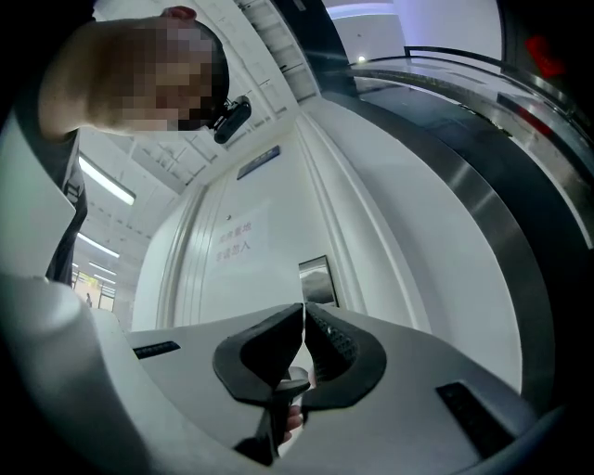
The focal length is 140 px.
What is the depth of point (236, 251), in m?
0.446
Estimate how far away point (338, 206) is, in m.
0.297
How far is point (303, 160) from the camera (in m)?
0.510
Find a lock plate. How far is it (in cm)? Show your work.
Location: (317, 282)
Edge pixels: (302, 287), (332, 280)
Apparent span = sqrt((332 - 302)**2 + (287 - 280)**2) = 31 px
Real span ~ 6.5 cm
Distance from the camera = focal length * real span / apparent span = 140 * 6.5 / 31 = 29.4 cm
